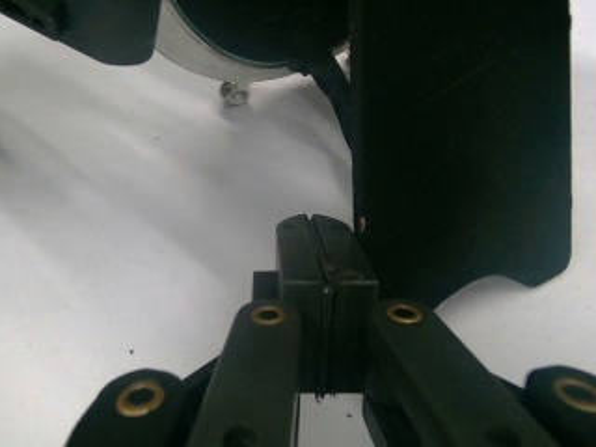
**Say how far the surface at (466,211) is from the surface at (405,267). (Unit: cm)**
2.9

**Are the camera and the surface at (190,284) separated by more than 5.1 cm?**
Yes

**Please determine how far apart the surface at (75,382) and the surface at (552,138) are. (Unit: cm)**
14.4

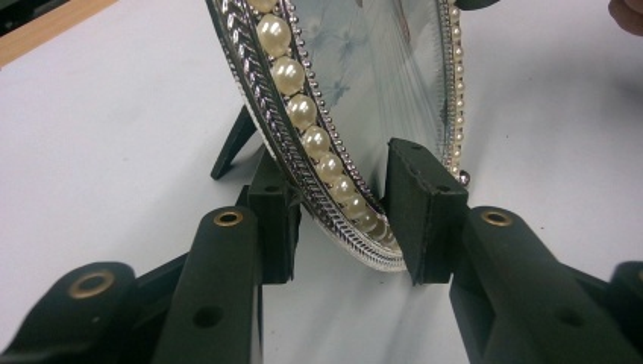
**Say how far the surface at (29,205) is from the surface at (355,134). (Unit: cm)**
19.4

**Are the camera and the surface at (29,205) separated by more than 8.6 cm?**
Yes

**Please determine how far apart the surface at (551,203) and the surface at (475,100) are. (Unit: cm)**
8.2

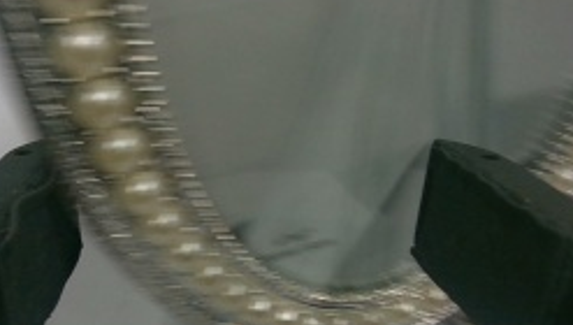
**Say how far the surface at (553,207) is from the surface at (209,214). (Unit: cm)**
5.4

**Are the camera and the surface at (325,254) separated by more than 5 cm?**
Yes

**Please determine how far apart the surface at (73,84) and the surface at (325,254) are. (Unit: cm)**
5.9

